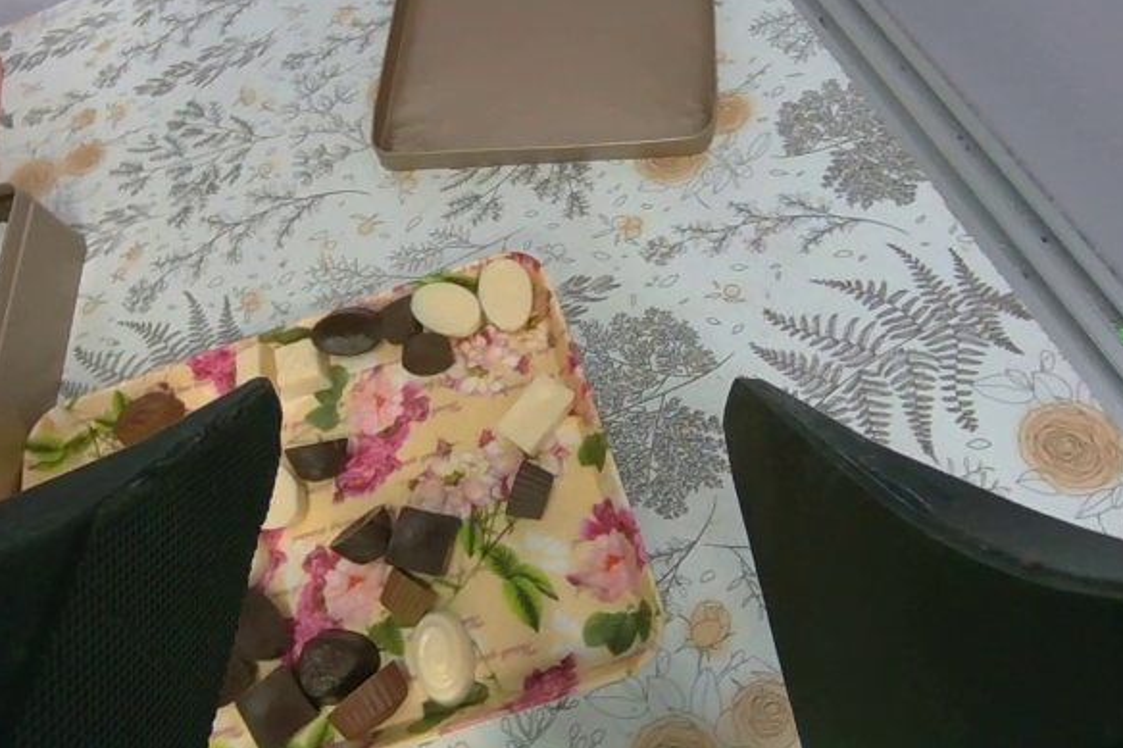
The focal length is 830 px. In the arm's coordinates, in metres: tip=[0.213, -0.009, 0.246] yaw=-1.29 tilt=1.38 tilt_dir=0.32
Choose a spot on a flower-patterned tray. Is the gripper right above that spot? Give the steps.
Flower-patterned tray: at (550, 581)
Spot straight below the gripper: (618, 604)
Gap right in the image ~ -0.030 m
Gap up in the image ~ 0.011 m
Image right, in the arm's axes = (cos(yaw), sin(yaw)) = (cos(-1.29), sin(-1.29)) = (0.277, -0.961)
Image up, in the arm's axes = (-sin(yaw), cos(yaw)) = (0.961, 0.277)
Move = gap right * image right + gap up * image up = -0.030 * (0.277, -0.961) + 0.011 * (0.961, 0.277) = (0.002, 0.032) m
Target = tip + move = (0.213, -0.009) + (0.002, 0.032) = (0.215, 0.023) m
Distance to move = sqrt(0.002**2 + 0.032**2) = 0.032 m
Lined up (within 0.02 m)? 0.032 >= 0.02, so no
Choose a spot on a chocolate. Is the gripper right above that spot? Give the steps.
Chocolate: at (341, 658)
Spot straight below the gripper: (618, 604)
Gap right in the image ~ -0.120 m
Gap up in the image ~ -0.022 m
Image right, in the arm's axes = (cos(yaw), sin(yaw)) = (cos(-1.29), sin(-1.29)) = (0.277, -0.961)
Image up, in the arm's axes = (-sin(yaw), cos(yaw)) = (0.961, 0.277)
Move = gap right * image right + gap up * image up = -0.120 * (0.277, -0.961) + (-0.022) * (0.961, 0.277) = (-0.054, 0.109) m
Target = tip + move = (0.213, -0.009) + (-0.054, 0.109) = (0.159, 0.100) m
Distance to move = sqrt((-0.054)**2 + 0.109**2) = 0.122 m
Lined up (within 0.02 m)? 0.122 >= 0.02, so no
